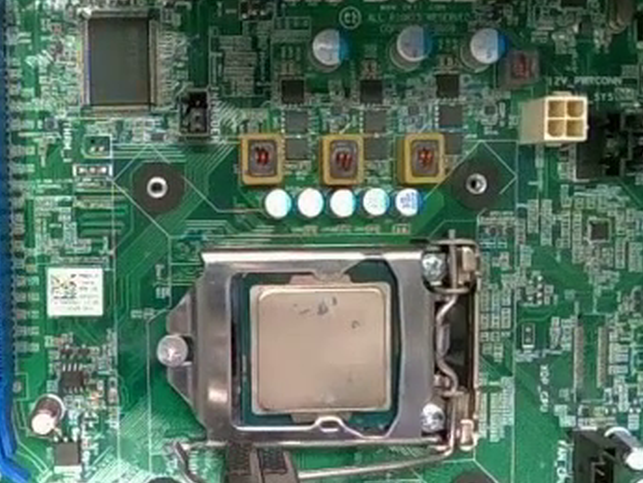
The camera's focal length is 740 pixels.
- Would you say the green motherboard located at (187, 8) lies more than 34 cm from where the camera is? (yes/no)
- no
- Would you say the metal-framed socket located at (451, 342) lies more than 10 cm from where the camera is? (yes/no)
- yes
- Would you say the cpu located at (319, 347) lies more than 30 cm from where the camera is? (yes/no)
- no
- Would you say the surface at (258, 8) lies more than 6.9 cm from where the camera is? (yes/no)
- yes
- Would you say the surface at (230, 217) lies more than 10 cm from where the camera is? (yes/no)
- yes
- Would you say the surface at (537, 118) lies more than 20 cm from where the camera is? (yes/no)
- no
